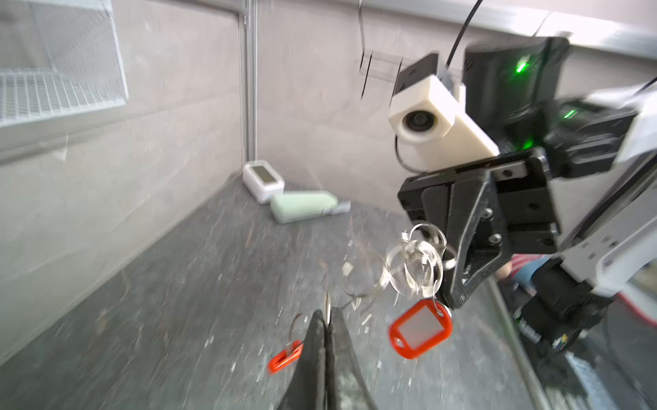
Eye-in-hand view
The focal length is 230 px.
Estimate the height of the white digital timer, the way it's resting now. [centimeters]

4.8 cm

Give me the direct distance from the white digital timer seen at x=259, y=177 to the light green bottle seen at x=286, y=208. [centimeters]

13.6 cm

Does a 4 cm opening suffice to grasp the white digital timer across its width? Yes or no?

no

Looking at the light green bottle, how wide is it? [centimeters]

7.0 cm

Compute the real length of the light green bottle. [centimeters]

17.9 cm

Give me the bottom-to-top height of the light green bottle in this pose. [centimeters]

4.2 cm

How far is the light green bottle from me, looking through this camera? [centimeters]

56.6 cm

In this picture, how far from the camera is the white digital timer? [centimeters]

63.9 cm

